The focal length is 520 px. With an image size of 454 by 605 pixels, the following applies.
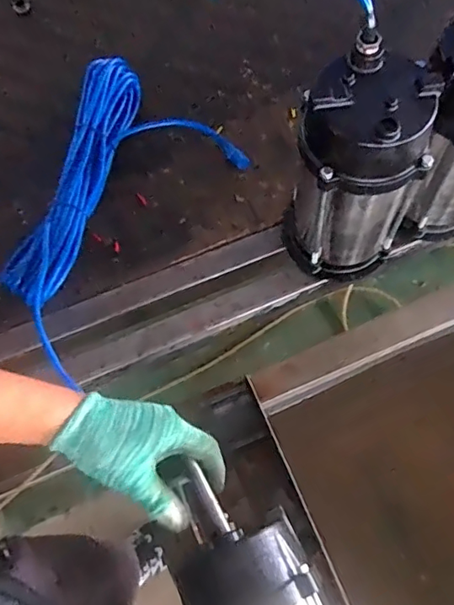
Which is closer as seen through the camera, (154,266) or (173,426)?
(173,426)

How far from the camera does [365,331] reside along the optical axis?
25.45 inches

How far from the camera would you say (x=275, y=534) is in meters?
0.46

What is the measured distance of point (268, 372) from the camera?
62.2 cm

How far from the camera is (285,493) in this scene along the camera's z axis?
0.58m

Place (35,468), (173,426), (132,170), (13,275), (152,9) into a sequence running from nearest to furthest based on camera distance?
(173,426)
(13,275)
(132,170)
(152,9)
(35,468)

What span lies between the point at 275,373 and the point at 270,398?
0.099ft

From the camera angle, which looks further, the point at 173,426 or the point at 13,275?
the point at 13,275

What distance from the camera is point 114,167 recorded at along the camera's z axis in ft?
2.35

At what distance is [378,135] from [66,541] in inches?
24.05

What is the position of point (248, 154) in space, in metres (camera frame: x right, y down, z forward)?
(0.031, -0.212, 0.741)

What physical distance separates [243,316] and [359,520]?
0.41 metres

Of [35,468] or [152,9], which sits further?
[35,468]

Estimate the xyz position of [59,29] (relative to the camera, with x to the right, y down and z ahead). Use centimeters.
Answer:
(-28.0, -45.8, 87.4)

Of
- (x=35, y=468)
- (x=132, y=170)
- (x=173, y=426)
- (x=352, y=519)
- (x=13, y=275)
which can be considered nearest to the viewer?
(x=173, y=426)

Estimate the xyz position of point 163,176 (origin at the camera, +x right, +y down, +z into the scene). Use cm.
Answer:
(-8.7, -17.5, 72.3)

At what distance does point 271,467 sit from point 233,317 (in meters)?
0.18

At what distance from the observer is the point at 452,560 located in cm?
74.9

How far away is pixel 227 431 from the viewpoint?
58.6cm

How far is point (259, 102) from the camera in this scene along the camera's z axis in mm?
753

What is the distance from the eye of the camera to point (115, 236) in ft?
2.27

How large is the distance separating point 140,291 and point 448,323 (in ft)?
1.29

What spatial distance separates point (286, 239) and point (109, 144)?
278 mm
